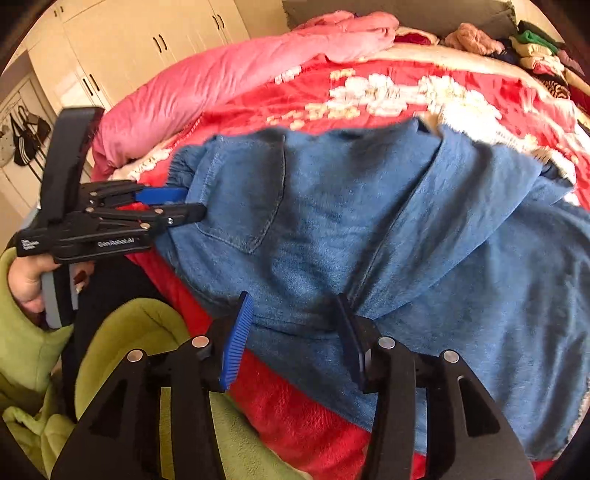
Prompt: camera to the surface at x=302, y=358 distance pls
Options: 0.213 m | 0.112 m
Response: 0.112 m

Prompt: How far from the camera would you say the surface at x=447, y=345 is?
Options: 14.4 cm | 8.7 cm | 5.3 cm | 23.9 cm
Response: 8.7 cm

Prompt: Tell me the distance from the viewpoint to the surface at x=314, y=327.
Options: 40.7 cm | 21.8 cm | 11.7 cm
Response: 11.7 cm

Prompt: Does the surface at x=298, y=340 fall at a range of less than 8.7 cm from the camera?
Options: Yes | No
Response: No

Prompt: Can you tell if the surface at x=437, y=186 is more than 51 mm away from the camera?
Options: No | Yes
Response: Yes

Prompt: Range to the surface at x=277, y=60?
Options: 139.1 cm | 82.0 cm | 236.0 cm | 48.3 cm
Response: 48.3 cm

